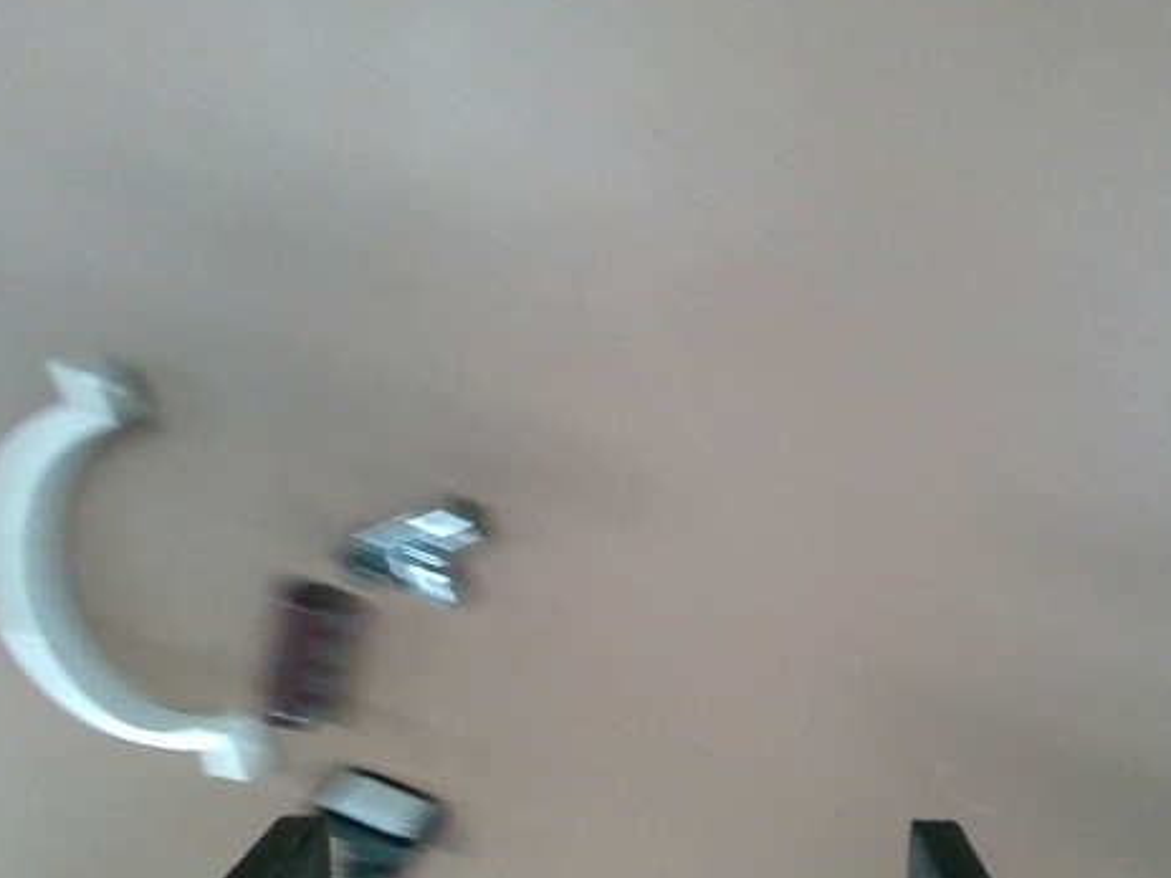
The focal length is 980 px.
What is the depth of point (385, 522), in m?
0.43
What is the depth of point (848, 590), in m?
0.40
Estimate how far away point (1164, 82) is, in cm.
33.7
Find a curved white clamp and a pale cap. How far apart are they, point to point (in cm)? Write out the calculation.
Curved white clamp: pixel (49, 578), depth ~ 47.0 cm
Pale cap: pixel (383, 816), depth ~ 43.4 cm
Gap across the image ~ 20.1 cm
Depth gap = 47.0 - 43.4 = 3.6 cm
Total distance = sqrt(gap across the image**2 + depth gap**2) = sqrt(20.1**2 + 3.6**2) = 20.4 cm
